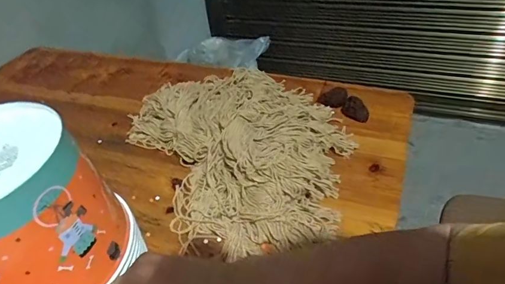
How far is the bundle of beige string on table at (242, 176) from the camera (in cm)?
53.9
